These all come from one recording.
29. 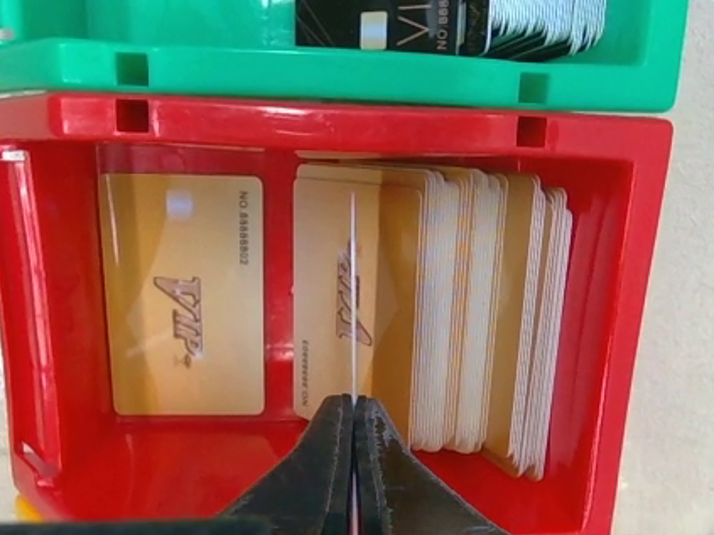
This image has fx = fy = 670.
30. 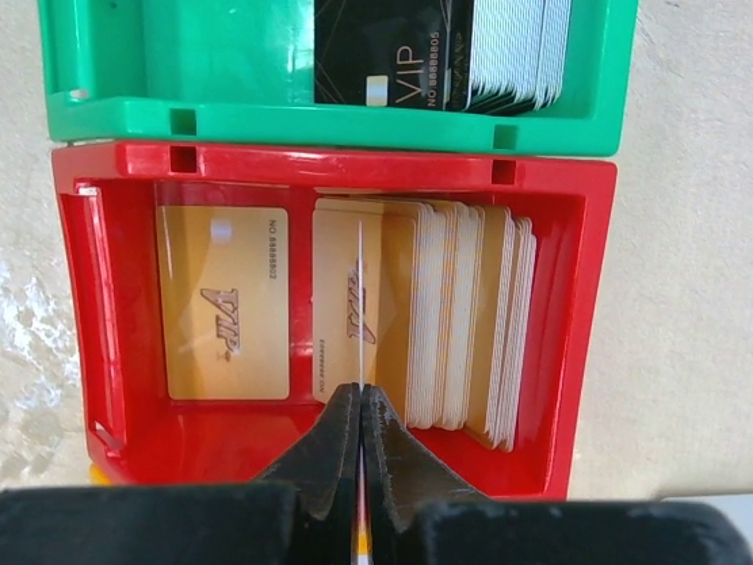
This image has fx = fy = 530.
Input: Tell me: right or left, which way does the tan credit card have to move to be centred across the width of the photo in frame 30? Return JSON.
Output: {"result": "right"}
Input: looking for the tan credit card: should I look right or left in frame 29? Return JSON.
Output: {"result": "left"}
